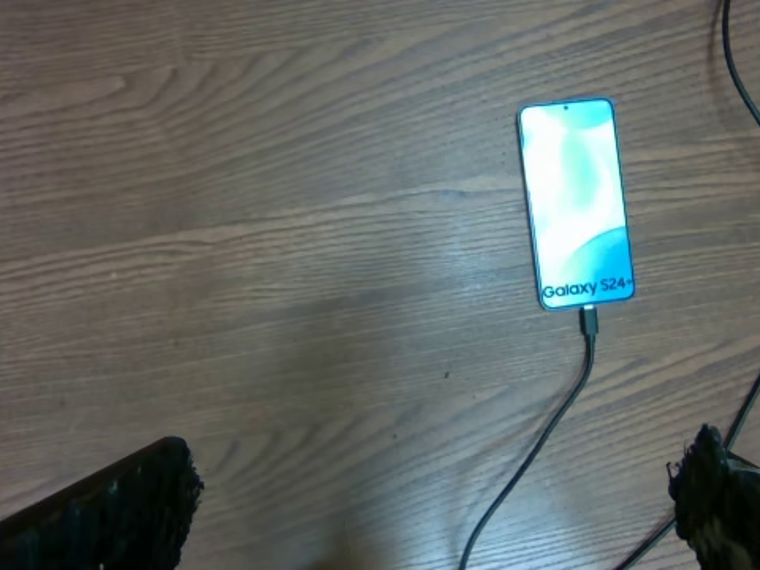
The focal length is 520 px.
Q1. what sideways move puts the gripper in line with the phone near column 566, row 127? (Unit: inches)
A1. Best guess: 3.6 inches right.

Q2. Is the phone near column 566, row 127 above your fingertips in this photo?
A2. Yes.

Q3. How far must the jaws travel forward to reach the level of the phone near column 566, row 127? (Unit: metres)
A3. It's 0.339 metres.

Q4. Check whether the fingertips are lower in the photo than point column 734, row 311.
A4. Yes.

